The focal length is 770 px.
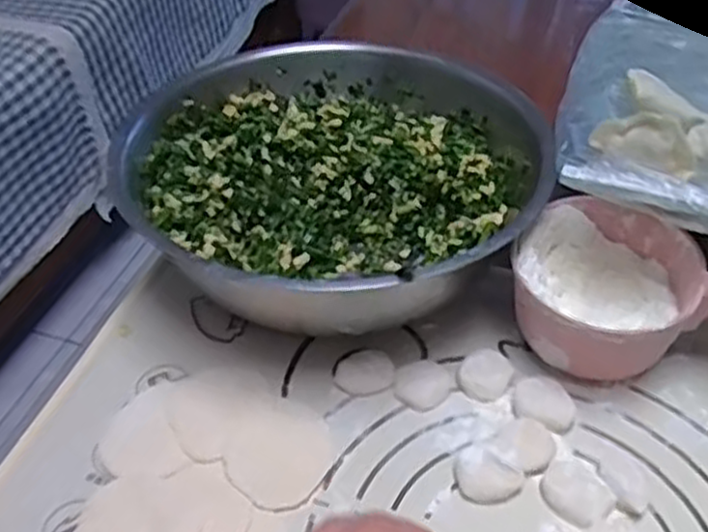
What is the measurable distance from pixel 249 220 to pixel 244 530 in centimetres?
23.9

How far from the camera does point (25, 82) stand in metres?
1.010

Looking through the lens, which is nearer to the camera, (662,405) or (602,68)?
(662,405)

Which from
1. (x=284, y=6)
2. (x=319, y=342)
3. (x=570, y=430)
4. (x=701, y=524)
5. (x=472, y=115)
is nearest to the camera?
(x=701, y=524)

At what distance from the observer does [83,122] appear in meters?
1.114

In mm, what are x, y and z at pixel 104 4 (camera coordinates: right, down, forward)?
(-370, -388, 1147)

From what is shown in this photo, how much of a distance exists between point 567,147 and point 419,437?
202 millimetres

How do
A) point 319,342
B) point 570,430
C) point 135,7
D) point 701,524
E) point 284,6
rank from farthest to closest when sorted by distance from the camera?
point 284,6
point 135,7
point 319,342
point 570,430
point 701,524

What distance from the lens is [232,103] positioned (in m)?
0.639

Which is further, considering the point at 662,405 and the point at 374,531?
the point at 662,405

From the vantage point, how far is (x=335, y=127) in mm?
627

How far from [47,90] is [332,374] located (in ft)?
2.398

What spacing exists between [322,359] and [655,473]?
22.0 cm

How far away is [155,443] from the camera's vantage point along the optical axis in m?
0.478

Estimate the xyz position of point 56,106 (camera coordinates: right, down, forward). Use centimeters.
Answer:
(-40.8, -21.8, 105.8)

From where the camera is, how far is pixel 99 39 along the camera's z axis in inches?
44.30

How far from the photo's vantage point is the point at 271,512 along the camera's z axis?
0.444 meters

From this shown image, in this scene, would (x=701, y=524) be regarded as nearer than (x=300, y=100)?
Yes

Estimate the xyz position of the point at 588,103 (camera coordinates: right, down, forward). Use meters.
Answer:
(0.159, -0.110, 0.525)

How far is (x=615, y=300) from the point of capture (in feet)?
1.715

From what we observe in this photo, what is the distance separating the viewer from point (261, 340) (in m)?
0.538

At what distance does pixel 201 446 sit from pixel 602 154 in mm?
304

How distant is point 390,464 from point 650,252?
23.2 centimetres
